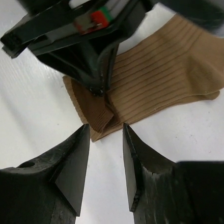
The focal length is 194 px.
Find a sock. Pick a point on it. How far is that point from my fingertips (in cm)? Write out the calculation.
Where the fingertips would meet: pixel (105, 129), depth ~ 14.9 cm
Sock: pixel (172, 72), depth ~ 21.3 cm
Ahead = object depth - fingertip depth = 21.3 - 14.9 = 6.4 cm
Right of the fingertips ~ 7.2 cm
Down from the fingertips ~ -5.5 cm
Distance = sqrt(ahead**2 + right**2 + down**2) = sqrt(6.4**2 + 7.2**2 + (-5.5)**2) = 11.1 cm
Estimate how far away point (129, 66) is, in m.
0.217
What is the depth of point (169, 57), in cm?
21.1
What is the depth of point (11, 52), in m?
0.135
